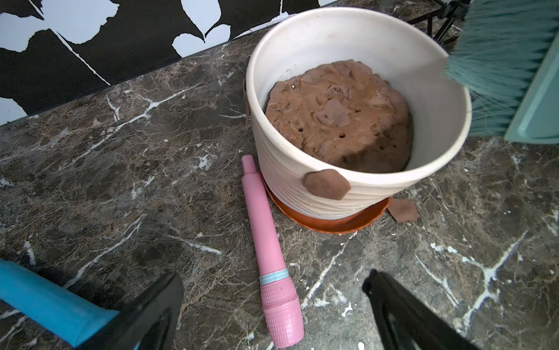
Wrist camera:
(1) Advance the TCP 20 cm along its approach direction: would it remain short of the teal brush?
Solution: No.
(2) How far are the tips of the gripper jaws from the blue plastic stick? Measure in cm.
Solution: The gap is 27.7 cm.
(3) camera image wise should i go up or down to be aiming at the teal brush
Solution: Looks like up.
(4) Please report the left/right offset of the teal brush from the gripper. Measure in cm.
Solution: Best guess: 19.2 cm to the right.
